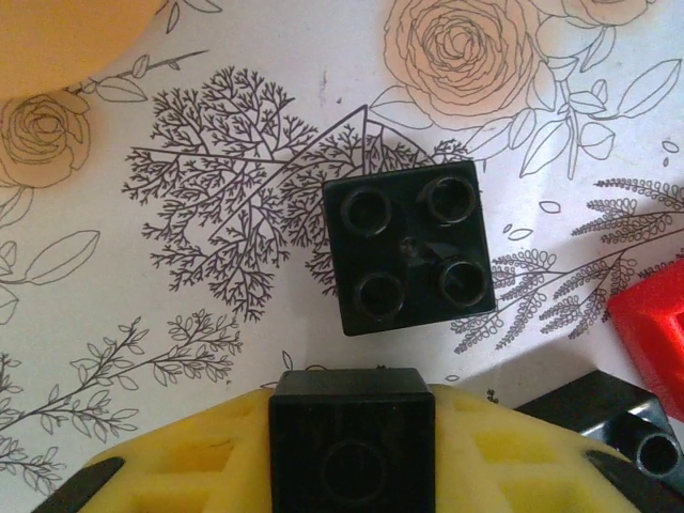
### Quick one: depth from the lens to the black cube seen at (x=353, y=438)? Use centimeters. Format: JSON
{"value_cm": 8.0}

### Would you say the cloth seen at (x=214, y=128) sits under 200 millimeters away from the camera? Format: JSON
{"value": true}

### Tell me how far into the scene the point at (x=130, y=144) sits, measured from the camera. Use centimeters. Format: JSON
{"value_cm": 10.0}

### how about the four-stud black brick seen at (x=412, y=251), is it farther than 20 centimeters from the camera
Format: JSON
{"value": false}

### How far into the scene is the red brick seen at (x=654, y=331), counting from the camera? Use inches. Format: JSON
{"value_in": 3.4}

